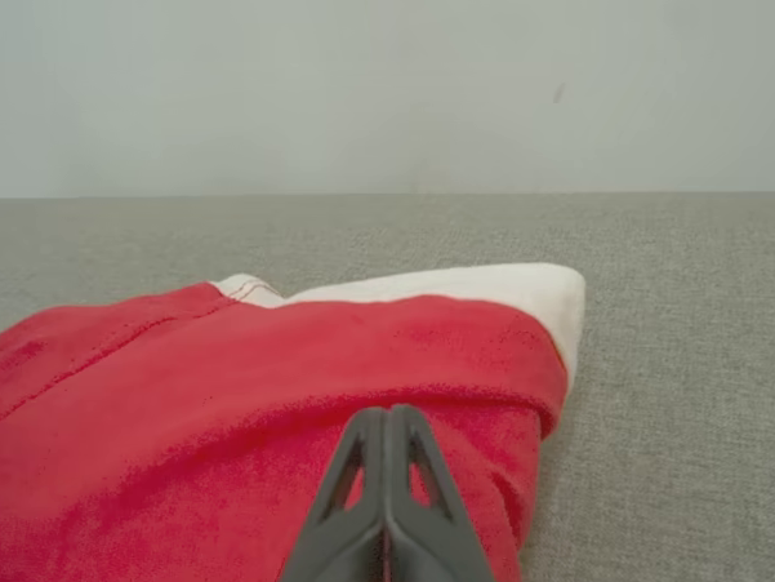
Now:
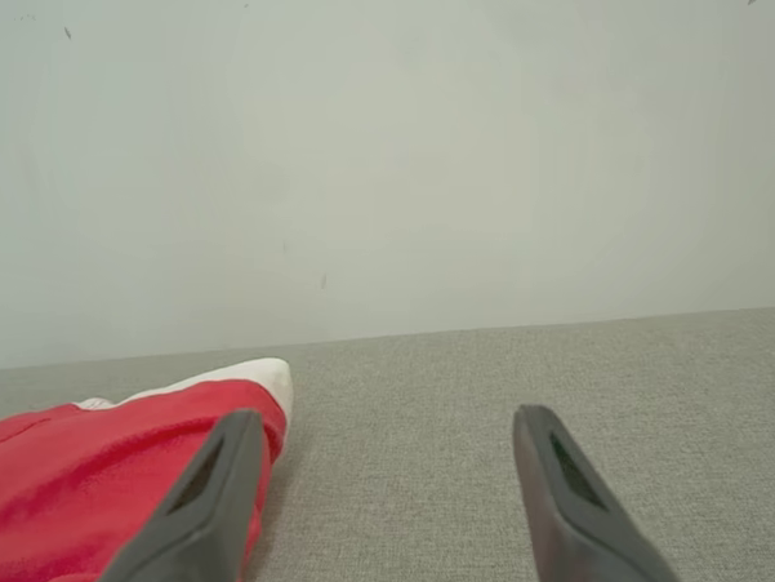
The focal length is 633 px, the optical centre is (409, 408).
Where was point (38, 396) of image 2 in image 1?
[182, 248]
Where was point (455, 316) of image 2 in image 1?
[751, 165]
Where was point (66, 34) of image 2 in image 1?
out of view
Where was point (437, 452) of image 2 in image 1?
out of view
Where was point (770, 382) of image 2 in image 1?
out of view
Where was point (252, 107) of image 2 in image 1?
out of view
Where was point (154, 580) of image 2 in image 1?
on the gripper
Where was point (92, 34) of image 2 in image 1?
out of view
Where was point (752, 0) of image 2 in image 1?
out of view
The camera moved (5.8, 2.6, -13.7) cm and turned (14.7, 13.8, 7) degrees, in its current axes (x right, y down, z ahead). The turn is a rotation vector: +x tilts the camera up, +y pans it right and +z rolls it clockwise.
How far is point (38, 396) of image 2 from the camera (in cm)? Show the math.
In image 1: (182, 248)
Lens distortion: small
With the camera's turn undone = (182, 248) rotated by (-14.7, -13.8, -7) degrees = (-11, 446)
Shift in y = 446 − 396 = 50 px
Pixels from centre = 446 − 408 = 38 px
Depth = (focal length × move down − pixels from centre × move ahead) / shift = (633 × 2.6 − 38 × (-13.7)) / 50 = (1645.8 − (-520.6)) / 50 = 2166.4 / 50 = 43.3 cm
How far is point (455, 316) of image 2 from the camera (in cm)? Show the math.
In image 1: (751, 165)
Lens distortion: small
With the camera's turn undone = (751, 165) rotated by (-14.7, -13.8, -7) degrees = (541, 326)
Shift in x = 541 − 455 = 86 px
Pixels from centre = 541 − 409 = 132 px
Depth = (focal length × move right − pixels from centre × move ahead) / shift = (633 × 5.8 − 132 × (-13.7)) / 86 = (3671.4 − (-1808.4)) / 86 = 5479.8 / 86 = 63.7 cm
